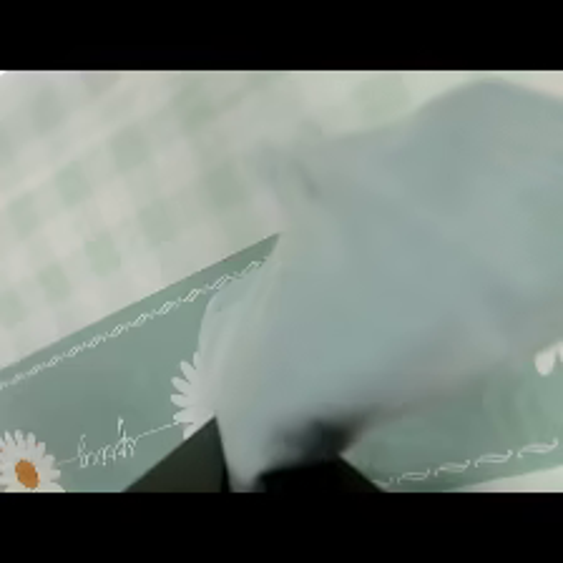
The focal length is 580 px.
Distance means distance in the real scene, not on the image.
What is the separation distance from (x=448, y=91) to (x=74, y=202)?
0.37 m

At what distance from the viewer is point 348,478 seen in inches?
5.41

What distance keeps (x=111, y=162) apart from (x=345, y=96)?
9.39 inches

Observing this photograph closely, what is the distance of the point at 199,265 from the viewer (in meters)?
0.56

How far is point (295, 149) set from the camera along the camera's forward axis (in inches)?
19.85

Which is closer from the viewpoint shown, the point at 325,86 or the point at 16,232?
the point at 325,86

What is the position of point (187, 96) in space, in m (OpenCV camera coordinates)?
(-0.053, -0.202, 0.539)

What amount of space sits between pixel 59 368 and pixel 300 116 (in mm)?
369

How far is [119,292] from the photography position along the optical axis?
1.964 feet

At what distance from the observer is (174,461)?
0.483 feet

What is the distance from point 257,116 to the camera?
514 mm

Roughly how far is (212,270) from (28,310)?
244 millimetres

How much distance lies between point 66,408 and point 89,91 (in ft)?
1.10

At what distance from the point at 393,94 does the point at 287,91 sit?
0.09 m

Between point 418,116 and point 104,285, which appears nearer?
point 418,116

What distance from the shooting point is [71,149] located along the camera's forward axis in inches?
23.38

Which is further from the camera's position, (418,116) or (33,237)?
(33,237)

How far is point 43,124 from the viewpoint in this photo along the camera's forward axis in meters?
0.61

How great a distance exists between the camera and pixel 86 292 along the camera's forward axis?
61.6 cm

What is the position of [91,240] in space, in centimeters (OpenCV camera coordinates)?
(-15.9, -7.6, 59.9)

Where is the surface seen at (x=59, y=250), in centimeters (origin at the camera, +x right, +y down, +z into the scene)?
(-19.9, -6.8, 61.9)
